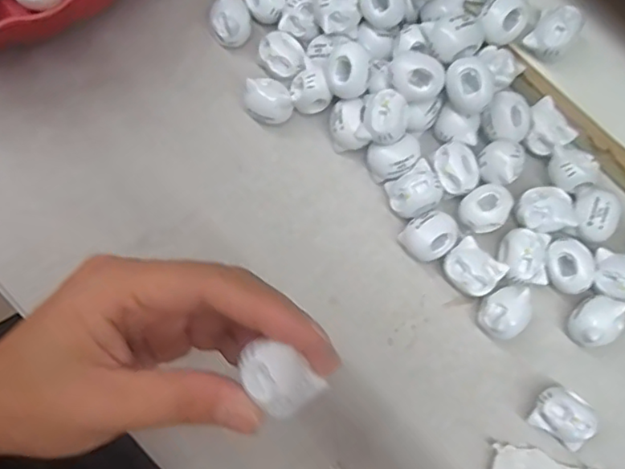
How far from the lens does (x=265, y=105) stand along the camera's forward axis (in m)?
0.283

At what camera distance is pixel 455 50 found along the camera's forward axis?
0.265 meters

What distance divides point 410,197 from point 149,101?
143mm

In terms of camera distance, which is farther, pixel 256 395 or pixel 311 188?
pixel 311 188

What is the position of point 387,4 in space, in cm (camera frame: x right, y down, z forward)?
(3.5, -10.7, 27.1)

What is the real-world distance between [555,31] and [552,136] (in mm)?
48

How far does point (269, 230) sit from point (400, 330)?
0.261 feet

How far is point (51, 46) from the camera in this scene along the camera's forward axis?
1.006 feet

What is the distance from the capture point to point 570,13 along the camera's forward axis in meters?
0.274

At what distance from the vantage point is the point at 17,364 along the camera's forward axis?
18.6 cm

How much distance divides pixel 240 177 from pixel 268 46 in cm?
6.6

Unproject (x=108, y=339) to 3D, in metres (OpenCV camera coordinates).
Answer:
(-0.066, 0.034, 0.188)

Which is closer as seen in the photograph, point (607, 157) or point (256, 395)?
point (256, 395)

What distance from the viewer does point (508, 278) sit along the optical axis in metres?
0.271

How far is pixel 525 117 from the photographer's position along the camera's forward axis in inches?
11.00

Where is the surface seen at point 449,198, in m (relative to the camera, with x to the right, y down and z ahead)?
(0.067, -0.018, 0.287)

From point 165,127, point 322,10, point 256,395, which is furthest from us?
point 165,127

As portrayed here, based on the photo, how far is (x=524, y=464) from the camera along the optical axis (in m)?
0.265

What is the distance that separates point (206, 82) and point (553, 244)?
190mm

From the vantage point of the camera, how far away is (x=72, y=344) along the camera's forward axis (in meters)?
0.184

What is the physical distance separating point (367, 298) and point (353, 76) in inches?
4.13

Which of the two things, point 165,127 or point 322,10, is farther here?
point 165,127

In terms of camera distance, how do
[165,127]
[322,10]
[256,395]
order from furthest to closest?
[165,127] → [322,10] → [256,395]
